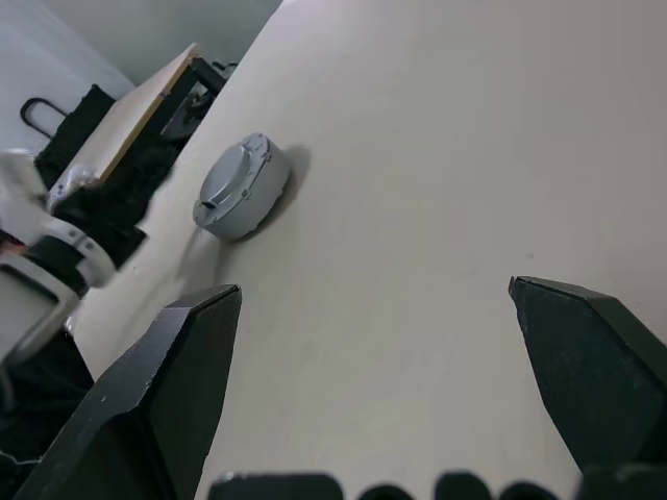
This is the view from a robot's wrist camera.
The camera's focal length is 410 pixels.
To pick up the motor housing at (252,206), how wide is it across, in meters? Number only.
0.082
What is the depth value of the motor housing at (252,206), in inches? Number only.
11.7
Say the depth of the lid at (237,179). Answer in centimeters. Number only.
29.7
